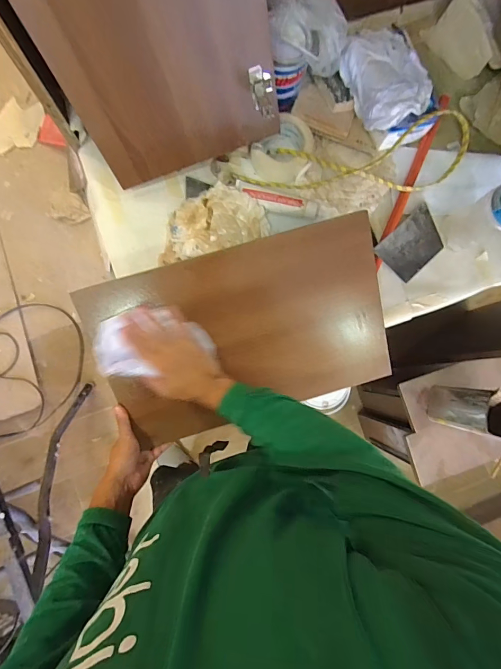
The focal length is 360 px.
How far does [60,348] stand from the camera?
1.46 meters

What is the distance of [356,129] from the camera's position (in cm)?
68.6

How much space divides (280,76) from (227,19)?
0.14 metres

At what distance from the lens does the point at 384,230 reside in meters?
0.69

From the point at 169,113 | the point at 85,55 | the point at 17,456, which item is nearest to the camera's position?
the point at 85,55

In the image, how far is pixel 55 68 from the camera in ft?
1.52

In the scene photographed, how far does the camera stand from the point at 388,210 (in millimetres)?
699

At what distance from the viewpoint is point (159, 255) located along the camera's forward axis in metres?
0.68

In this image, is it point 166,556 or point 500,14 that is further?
point 500,14

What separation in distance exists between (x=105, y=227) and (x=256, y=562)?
62.1 cm

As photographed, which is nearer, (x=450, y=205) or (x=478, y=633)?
(x=478, y=633)

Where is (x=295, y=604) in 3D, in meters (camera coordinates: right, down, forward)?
(0.029, 0.175, 0.234)

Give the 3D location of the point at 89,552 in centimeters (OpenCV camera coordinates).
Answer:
(-20.8, 28.1, 46.5)

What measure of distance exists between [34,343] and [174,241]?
1056 mm

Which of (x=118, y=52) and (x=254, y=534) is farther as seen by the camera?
(x=118, y=52)

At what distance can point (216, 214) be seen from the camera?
0.67 metres

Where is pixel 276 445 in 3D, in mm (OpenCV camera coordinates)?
(36, 153, 496)

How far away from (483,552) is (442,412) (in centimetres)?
90.8

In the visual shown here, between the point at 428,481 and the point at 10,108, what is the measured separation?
196.0 cm

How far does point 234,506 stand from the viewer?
1.328 ft

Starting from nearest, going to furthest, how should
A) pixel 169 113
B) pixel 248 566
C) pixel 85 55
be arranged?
pixel 248 566
pixel 85 55
pixel 169 113

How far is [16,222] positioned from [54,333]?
457mm

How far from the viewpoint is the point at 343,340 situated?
2.232 feet
